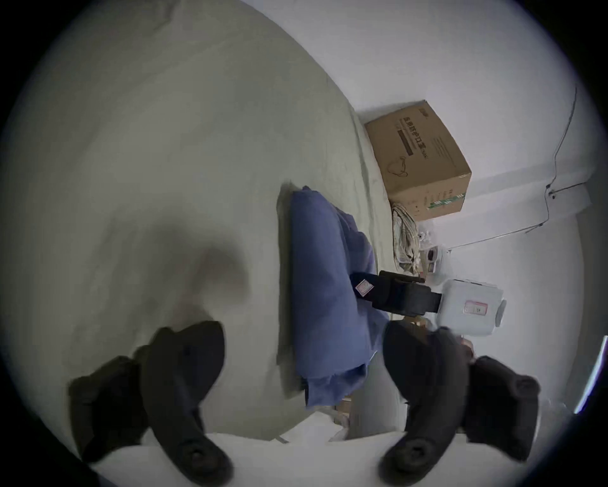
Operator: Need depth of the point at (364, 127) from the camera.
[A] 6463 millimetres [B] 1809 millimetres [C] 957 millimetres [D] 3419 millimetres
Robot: [C] 957 millimetres
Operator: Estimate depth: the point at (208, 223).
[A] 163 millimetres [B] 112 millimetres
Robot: [B] 112 millimetres
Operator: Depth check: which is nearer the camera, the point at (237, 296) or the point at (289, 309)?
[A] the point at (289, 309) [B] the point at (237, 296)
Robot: [B] the point at (237, 296)
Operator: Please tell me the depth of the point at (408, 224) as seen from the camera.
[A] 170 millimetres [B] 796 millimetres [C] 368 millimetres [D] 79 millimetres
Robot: [B] 796 millimetres
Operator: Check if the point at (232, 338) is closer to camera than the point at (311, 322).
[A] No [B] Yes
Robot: [B] Yes
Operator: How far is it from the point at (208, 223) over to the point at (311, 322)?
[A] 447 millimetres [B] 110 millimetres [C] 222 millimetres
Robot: [B] 110 millimetres
